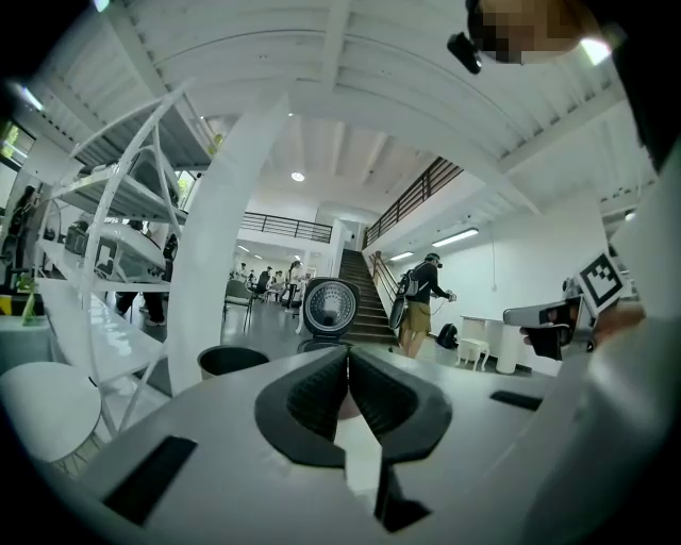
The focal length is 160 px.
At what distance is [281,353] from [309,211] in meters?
5.619

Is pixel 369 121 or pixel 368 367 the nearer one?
pixel 368 367

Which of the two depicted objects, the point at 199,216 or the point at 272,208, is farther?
the point at 272,208

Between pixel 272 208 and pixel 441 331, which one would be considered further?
pixel 272 208

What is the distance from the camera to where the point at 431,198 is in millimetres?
2588

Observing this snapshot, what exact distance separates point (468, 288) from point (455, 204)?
1.789 metres

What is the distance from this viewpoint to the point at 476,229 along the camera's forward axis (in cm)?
230.0

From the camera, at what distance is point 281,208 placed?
5.995 m

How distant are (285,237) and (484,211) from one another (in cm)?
598.2

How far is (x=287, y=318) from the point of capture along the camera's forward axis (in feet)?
11.719

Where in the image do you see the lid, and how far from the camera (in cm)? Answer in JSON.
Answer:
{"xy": [332, 308], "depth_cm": 72.3}

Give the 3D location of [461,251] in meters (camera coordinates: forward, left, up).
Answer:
(3.100, -2.623, 0.414)

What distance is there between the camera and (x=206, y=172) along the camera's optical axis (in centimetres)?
66.8

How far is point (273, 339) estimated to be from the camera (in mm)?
2291

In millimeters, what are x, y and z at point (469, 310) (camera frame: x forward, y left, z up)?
(2674, -2521, -804)

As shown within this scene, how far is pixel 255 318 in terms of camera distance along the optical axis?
3.046 metres

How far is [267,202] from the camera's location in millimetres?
5874

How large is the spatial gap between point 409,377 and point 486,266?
3588 millimetres
